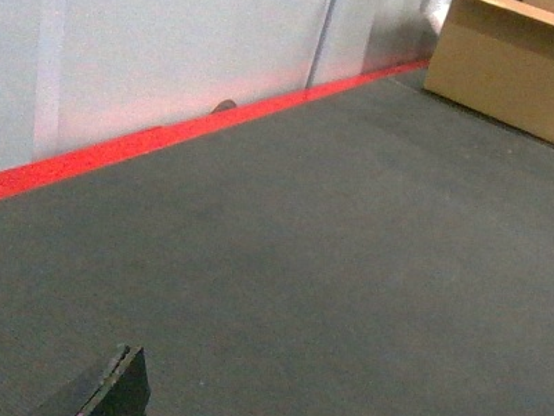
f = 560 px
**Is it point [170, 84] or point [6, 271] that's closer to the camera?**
Point [6, 271] is closer.

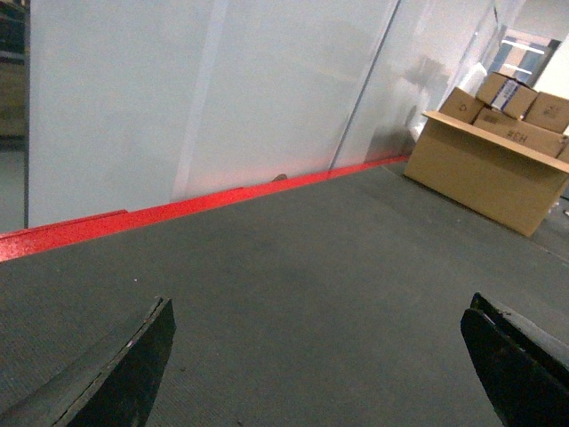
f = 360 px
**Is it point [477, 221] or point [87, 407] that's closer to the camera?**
Point [87, 407] is closer.

